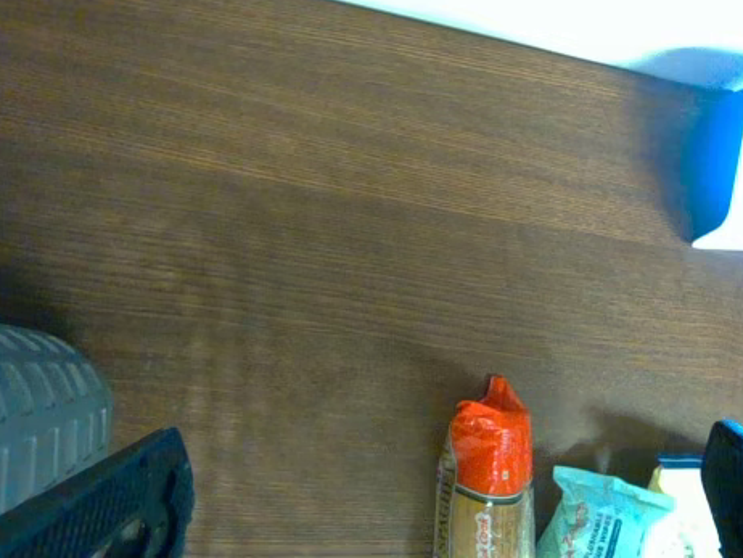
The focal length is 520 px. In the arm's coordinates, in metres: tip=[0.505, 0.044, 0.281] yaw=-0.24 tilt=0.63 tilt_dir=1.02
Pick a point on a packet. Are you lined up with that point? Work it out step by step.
Packet: at (486, 463)
Where the gripper would land, going straight down: (359, 369)
Error right in the image ≈ 0.079 m
Error up in the image ≈ -0.056 m
Image right, in the arm's axes = (cos(yaw), sin(yaw)) = (cos(-0.24), sin(-0.24)) = (0.971, -0.238)
Image up, in the arm's axes = (-sin(yaw), cos(yaw)) = (0.238, 0.971)
Move = error right · image right + error up · image up = 0.079 · (0.971, -0.238) + (-0.056) · (0.238, 0.971) = (0.063, -0.073) m
Target = tip + move = (0.505, 0.044) + (0.063, -0.073) = (0.568, -0.029) m
Length of the move = √(0.063² + (-0.073)²) = 0.096 m
Lined up (within 0.02 m)? 0.096 ≥ 0.02, so no
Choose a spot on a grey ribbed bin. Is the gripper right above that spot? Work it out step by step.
Grey ribbed bin: at (21, 391)
Where the gripper would land, going straight down: (359, 369)
Error right in the image ≈ -0.156 m
Error up in the image ≈ -0.004 m
Image right, in the arm's axes = (cos(yaw), sin(yaw)) = (cos(-0.24), sin(-0.24)) = (0.971, -0.238)
Image up, in the arm's axes = (-sin(yaw), cos(yaw)) = (0.238, 0.971)
Move = error right · image right + error up · image up = -0.156 · (0.971, -0.238) + (-0.004) · (0.238, 0.971) = (-0.152, 0.033) m
Target = tip + move = (0.505, 0.044) + (-0.152, 0.033) = (0.353, 0.077) m
Length of the move = √((-0.152)² + 0.033²) = 0.156 m
Lined up (within 0.02 m)? 0.156 ≥ 0.02, so no
